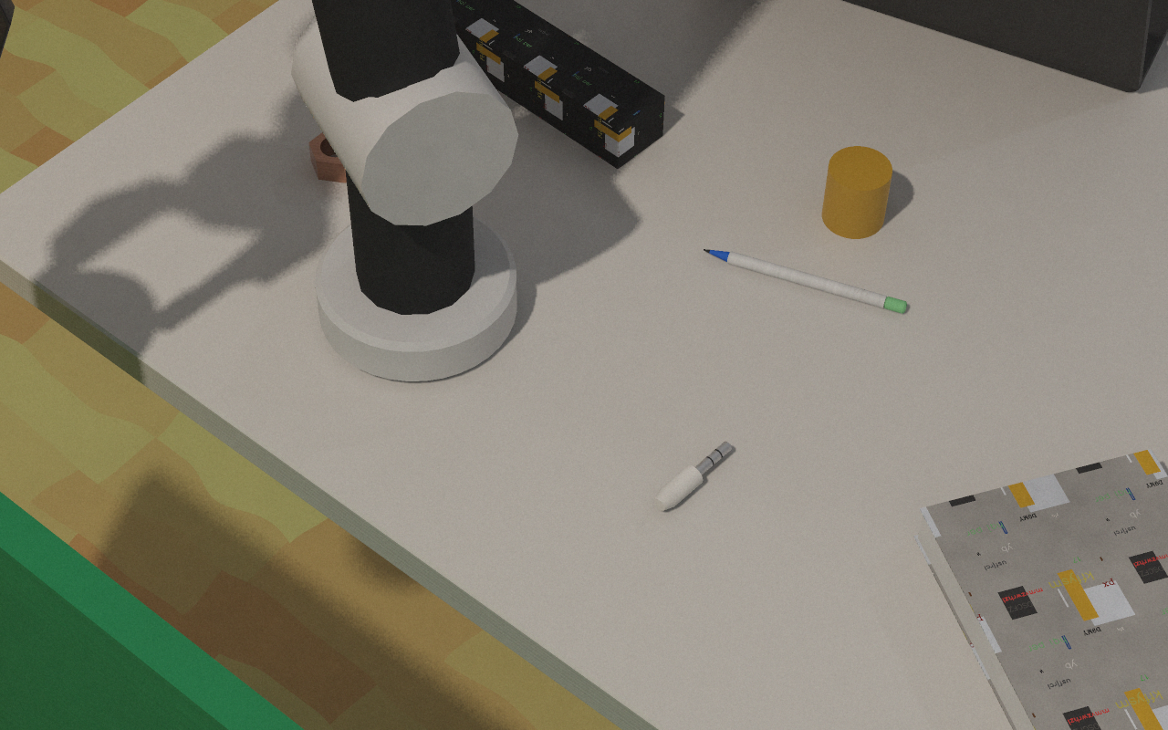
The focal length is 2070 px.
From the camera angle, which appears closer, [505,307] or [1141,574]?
[1141,574]

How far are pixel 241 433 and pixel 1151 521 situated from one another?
525mm

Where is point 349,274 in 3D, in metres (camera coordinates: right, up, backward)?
(-0.142, 0.055, -1.252)

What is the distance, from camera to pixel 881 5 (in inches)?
57.39

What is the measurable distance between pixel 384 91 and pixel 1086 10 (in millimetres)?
489

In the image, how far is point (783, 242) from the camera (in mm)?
1322

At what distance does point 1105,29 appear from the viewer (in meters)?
1.335

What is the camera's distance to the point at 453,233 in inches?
47.01

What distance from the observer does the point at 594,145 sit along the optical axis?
4.481ft

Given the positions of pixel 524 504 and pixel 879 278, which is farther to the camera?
pixel 879 278

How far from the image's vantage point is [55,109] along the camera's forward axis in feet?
7.752

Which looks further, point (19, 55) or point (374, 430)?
point (19, 55)

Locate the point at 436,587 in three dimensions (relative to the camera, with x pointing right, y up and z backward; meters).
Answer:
(-0.083, -0.126, -1.169)

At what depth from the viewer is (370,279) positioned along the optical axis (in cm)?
122.2

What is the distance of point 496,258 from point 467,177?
5.02 inches

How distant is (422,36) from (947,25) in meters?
0.504

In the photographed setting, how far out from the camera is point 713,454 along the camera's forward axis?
119.7 centimetres
